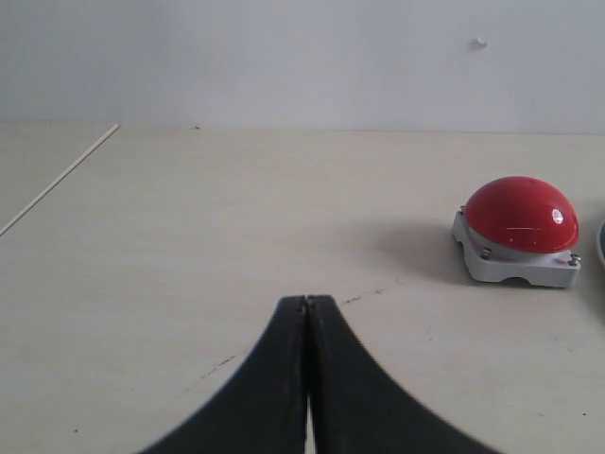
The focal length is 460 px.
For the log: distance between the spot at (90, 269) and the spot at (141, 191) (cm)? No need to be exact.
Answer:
approx. 14 centimeters
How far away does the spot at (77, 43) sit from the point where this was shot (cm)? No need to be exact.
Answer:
approx. 65 centimeters
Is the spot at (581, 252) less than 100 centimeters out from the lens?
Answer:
yes
